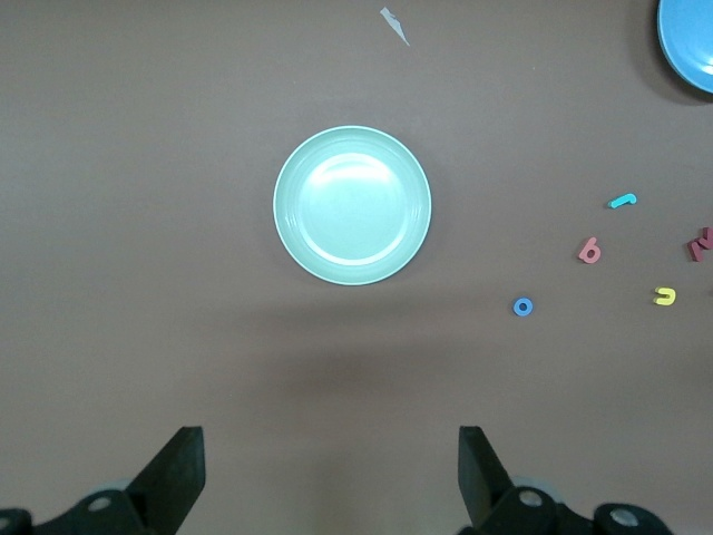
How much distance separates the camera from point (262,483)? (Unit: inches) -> ~24 in.
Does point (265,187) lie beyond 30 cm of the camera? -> Yes.
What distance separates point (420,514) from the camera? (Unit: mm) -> ~628 mm.
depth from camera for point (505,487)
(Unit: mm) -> ~114 mm.
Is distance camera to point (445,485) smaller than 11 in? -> No.
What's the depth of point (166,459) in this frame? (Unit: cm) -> ~12 cm.
